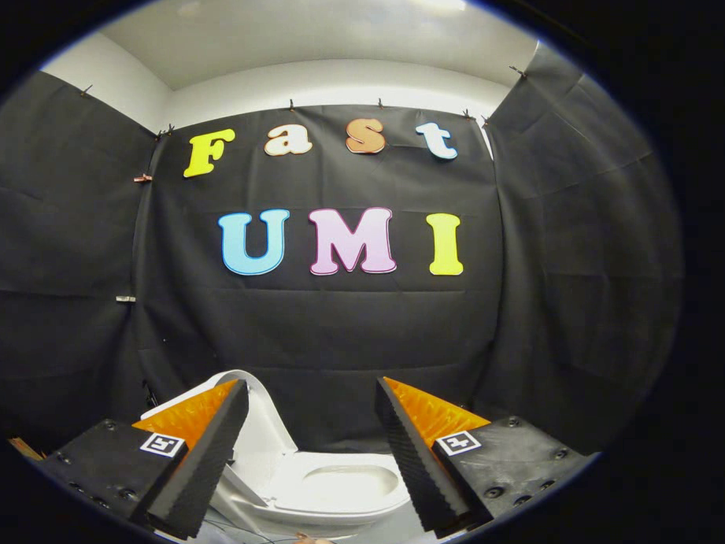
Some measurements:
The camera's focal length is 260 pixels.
Question: Which is closest to the camera between the spot at pixel (393, 223) and the spot at pixel (294, 338)? Tell me briefly.
Answer: The spot at pixel (294, 338), by the look of it.

Question: Which is nearer to us in this shot, the spot at pixel (279, 217) or the spot at pixel (219, 294)? Tell me briefly.
Answer: The spot at pixel (219, 294), it seems.

Question: Could you work out the distance between the spot at pixel (279, 217) and the spot at pixel (423, 334)? Tell me briefly.
Answer: About 80.6 centimetres.

Question: How far is the spot at pixel (423, 334) from where the picture was taken? Answer in a sentence.
Answer: Its depth is about 97.5 centimetres.

Question: Camera distance of the spot at pixel (331, 116)? Tell me briefly.
Answer: About 126.7 centimetres from the camera.

Question: Could you estimate how far the spot at pixel (326, 417) is from the camera? Tell me briefly.
Answer: Roughly 88.5 centimetres from the viewpoint.

